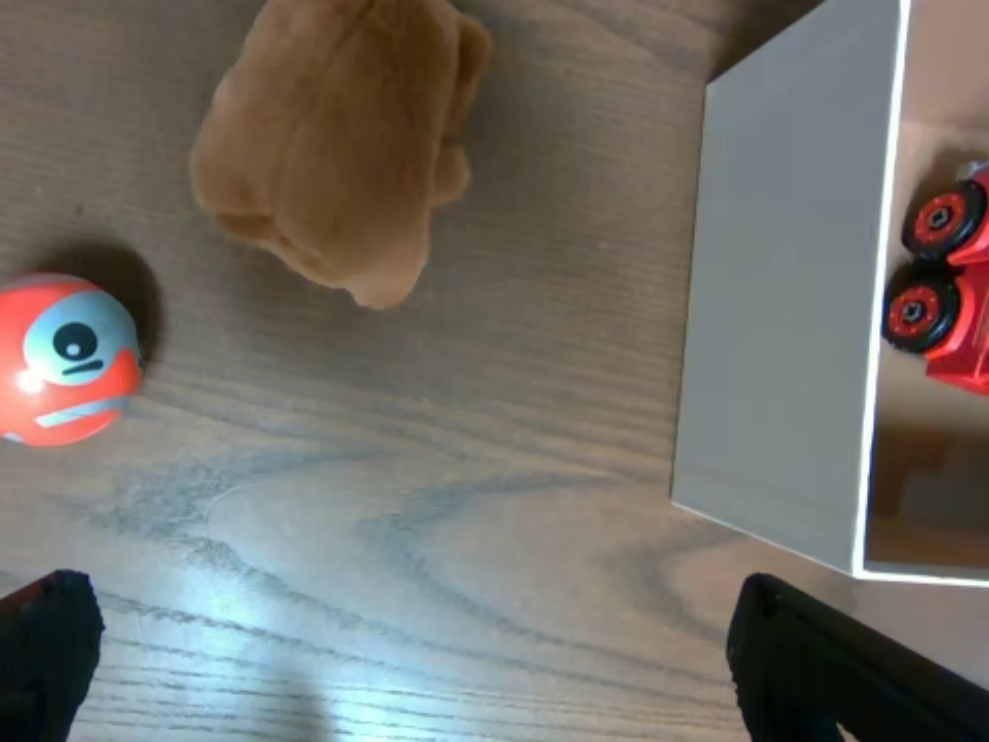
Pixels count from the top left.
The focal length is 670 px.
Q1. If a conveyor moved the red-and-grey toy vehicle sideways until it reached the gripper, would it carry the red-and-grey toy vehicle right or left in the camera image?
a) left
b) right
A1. a

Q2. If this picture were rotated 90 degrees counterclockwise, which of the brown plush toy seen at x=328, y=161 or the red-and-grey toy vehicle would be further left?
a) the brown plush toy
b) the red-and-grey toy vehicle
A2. a

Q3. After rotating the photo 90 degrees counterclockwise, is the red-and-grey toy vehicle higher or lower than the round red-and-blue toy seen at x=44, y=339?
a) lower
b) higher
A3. b

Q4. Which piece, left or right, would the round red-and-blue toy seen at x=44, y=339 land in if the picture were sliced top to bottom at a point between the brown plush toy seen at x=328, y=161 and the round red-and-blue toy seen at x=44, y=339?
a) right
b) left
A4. b

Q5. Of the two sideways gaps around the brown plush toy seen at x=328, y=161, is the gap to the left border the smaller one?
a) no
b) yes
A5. b

